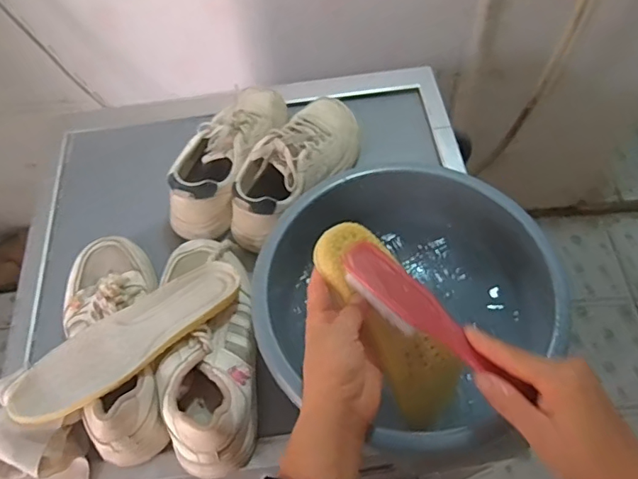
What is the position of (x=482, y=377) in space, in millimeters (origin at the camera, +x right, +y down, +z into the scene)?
(125, 106, 389)

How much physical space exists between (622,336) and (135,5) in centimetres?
145.1

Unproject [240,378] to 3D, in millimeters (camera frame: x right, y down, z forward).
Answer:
(-77, 137, 501)

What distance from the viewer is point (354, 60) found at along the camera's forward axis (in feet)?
3.51

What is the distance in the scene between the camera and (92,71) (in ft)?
3.50

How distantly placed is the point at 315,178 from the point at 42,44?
722 mm

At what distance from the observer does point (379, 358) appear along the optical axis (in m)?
0.45

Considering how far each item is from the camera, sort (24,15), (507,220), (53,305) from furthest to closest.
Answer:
(24,15) → (53,305) → (507,220)

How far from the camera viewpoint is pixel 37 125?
120.2 cm

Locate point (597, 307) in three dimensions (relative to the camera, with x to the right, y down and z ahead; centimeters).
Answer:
(78.6, 19.3, 143.3)

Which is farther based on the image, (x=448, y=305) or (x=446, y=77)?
(x=446, y=77)

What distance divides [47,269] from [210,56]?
0.59 m

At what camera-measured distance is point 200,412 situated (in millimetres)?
515

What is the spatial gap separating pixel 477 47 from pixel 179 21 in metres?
0.60

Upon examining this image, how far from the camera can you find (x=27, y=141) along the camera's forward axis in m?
1.21

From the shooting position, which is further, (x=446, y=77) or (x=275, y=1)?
(x=446, y=77)

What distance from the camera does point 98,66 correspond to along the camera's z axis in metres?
1.06

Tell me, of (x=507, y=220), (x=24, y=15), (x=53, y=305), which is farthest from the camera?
(x=24, y=15)

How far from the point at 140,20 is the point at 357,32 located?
430 millimetres

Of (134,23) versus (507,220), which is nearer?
(507,220)

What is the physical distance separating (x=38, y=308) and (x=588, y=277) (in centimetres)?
144.9

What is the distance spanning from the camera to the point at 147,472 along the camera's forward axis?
0.53 meters

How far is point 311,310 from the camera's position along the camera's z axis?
44.1 cm
